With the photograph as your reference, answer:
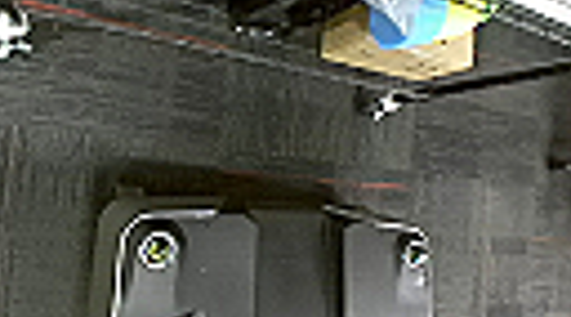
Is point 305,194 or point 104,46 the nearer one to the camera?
point 104,46

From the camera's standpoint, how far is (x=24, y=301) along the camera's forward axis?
73.1 cm

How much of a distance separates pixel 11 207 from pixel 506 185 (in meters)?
1.557

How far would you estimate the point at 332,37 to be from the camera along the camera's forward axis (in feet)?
2.677

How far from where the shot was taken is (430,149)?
133.0 cm

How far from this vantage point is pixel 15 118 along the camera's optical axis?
73.1 cm

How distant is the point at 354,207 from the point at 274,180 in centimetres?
22.1

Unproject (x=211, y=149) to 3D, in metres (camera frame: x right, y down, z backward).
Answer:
(-0.176, -0.021, -0.944)

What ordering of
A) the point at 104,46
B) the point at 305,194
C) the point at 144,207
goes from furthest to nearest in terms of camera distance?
1. the point at 305,194
2. the point at 104,46
3. the point at 144,207

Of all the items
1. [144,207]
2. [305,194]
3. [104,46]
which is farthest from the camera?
[305,194]

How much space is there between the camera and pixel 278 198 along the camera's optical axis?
1.038 meters

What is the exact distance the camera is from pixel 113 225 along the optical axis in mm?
621

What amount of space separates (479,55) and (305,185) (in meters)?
0.839

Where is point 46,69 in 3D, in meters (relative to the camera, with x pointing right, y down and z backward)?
(-0.478, -0.179, -0.761)

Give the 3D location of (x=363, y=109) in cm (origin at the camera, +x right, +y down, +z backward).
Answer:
(21.6, -13.7, -114.5)

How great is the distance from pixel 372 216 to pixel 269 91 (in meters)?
0.398

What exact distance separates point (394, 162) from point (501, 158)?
1.709 feet

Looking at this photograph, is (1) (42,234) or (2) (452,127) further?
(2) (452,127)

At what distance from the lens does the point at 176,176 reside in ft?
2.945

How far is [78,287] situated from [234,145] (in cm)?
46.5

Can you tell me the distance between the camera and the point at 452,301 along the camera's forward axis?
1.387 metres

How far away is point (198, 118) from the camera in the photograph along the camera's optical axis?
36.50 inches
